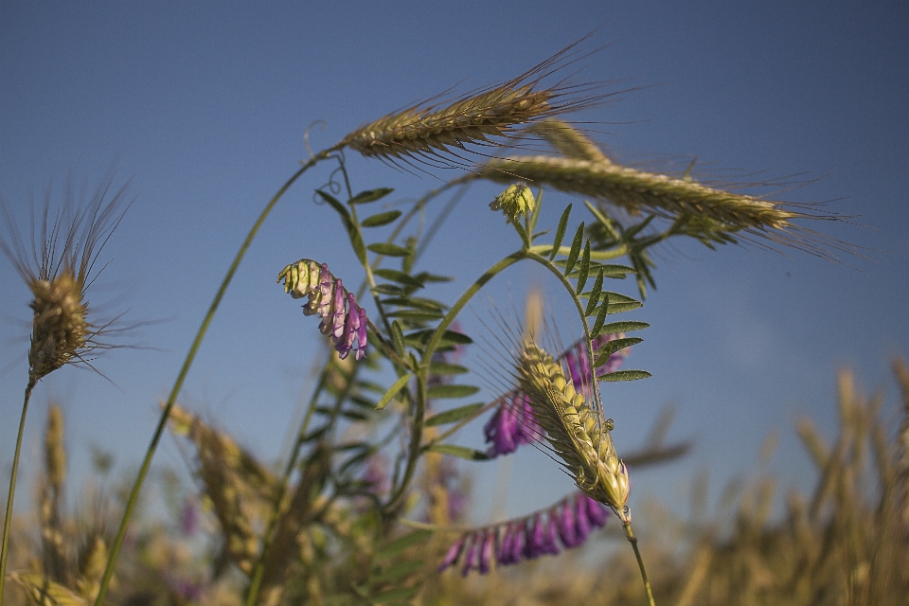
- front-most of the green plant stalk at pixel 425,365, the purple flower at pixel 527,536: green plant stalk
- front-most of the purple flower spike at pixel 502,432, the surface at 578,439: surface at 578,439
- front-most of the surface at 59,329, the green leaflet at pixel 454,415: surface at 59,329
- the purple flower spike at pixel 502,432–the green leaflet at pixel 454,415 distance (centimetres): 2
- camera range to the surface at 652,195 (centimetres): 30
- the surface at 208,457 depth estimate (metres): 0.35
